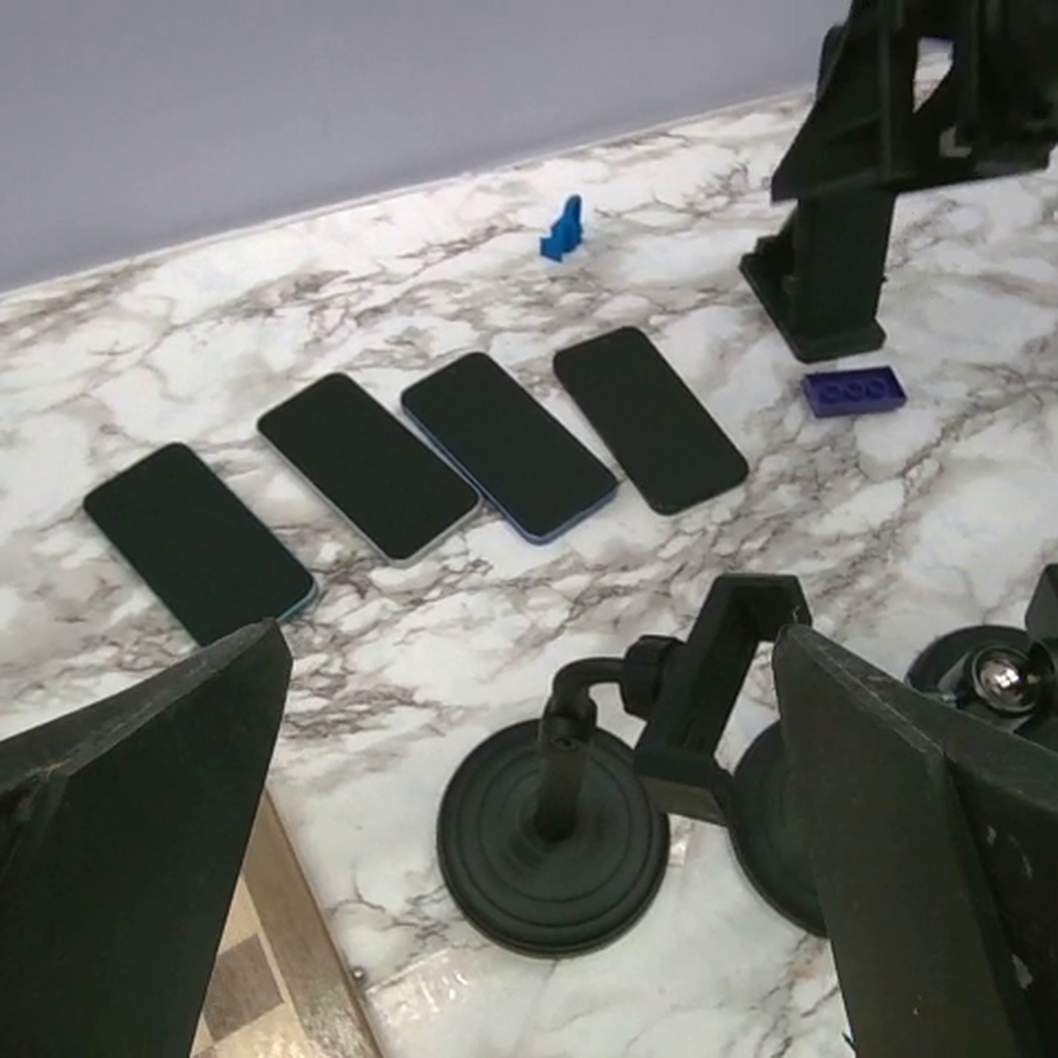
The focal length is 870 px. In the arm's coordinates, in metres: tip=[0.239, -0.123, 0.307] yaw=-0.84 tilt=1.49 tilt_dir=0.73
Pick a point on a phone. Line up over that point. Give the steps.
Phone: pixel (664, 439)
Where the gripper would land: (525, 952)
Gap right in the image: about 0.082 m
Gap up in the image: about 0.301 m
Image right, in the arm's axes = (cos(yaw), sin(yaw)) = (cos(-0.84), sin(-0.84)) = (0.667, -0.745)
Image up, in the arm's axes = (-sin(yaw), cos(yaw)) = (0.745, 0.667)
Move = gap right * image right + gap up * image up = 0.082 * (0.667, -0.745) + 0.301 * (0.745, 0.667) = (0.279, 0.140) m
Goal = tip + move = (0.239, -0.123) + (0.279, 0.140) = (0.518, 0.017) m
Distance to move = sqrt(0.279^2 + 0.140^2) = 0.312 m
Already lined up (within 0.02 m)? 0.312 >= 0.02, so no
